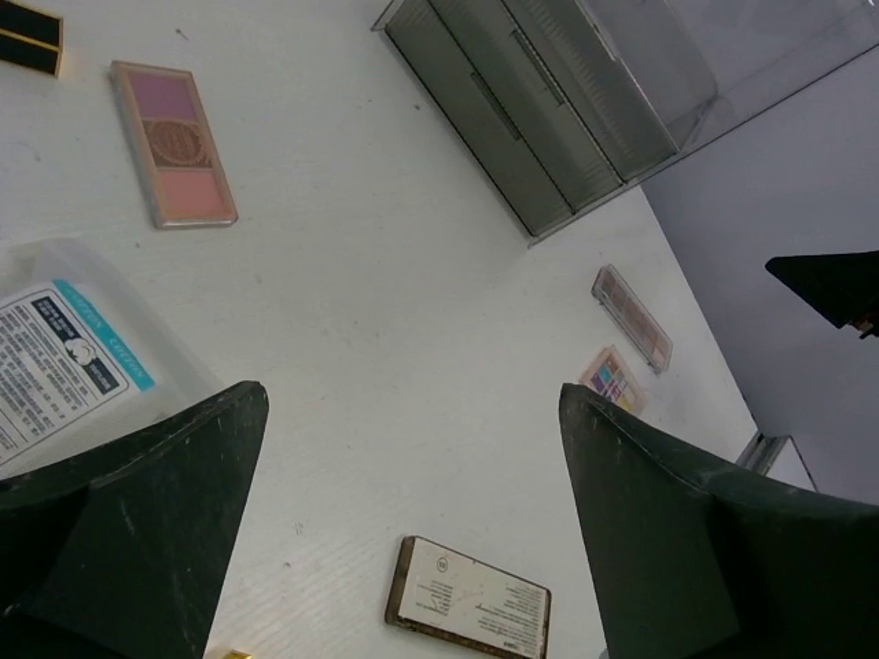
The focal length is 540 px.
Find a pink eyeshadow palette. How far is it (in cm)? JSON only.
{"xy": [187, 191], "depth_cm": 32.0}
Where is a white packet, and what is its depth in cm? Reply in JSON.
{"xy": [96, 370], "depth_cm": 22.9}
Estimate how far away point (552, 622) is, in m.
0.393
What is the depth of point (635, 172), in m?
0.439
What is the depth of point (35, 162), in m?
0.278
